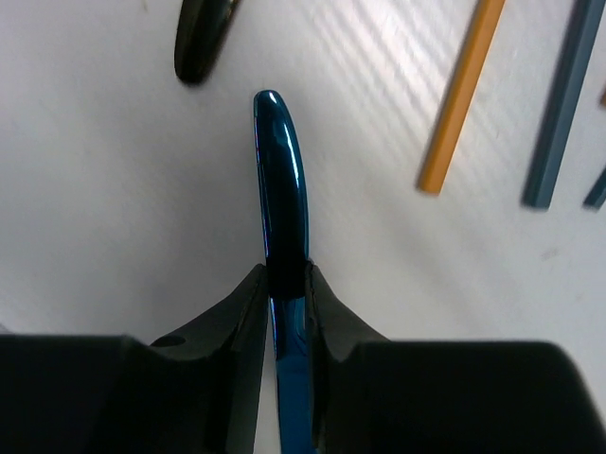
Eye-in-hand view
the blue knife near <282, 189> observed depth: 13 centimeters
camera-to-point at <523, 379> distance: 3 centimeters
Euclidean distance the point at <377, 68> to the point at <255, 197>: 6 centimeters
